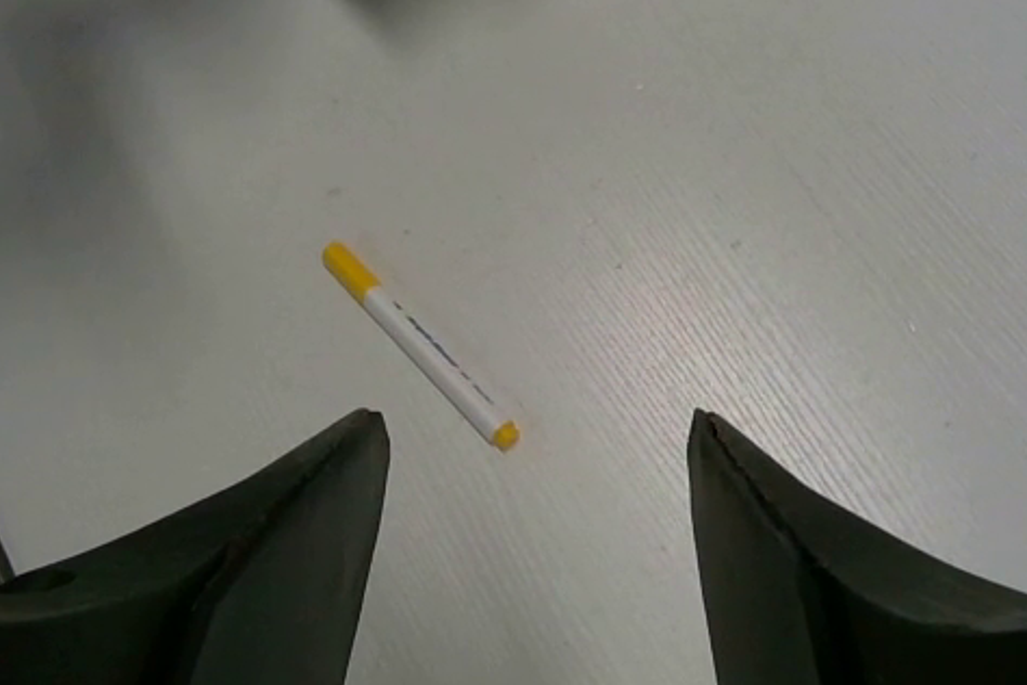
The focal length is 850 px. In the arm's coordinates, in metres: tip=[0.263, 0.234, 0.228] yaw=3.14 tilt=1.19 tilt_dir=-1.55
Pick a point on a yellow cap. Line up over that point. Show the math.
Yellow cap: pixel (358, 280)
Going straight down, the gripper lands at: (585, 531)
Gap right in the image ≈ -0.101 m
Gap up in the image ≈ 0.108 m
Image right, in the arm's axes = (cos(yaw), sin(yaw)) = (cos(3.14), sin(3.14)) = (-1.000, 0.002)
Image up, in the arm's axes = (-sin(yaw), cos(yaw)) = (-0.002, -1.000)
Move = gap right × image right + gap up × image up = -0.101 × (-1.000, 0.002) + 0.108 × (-0.002, -1.000) = (0.101, -0.108) m
Goal = tip + move = (0.263, 0.234) + (0.101, -0.108) = (0.364, 0.126) m
Distance to move = √(0.101² + (-0.108)²) = 0.148 m
Lined up already (within 0.02 m)? 0.148 ≥ 0.02, so no
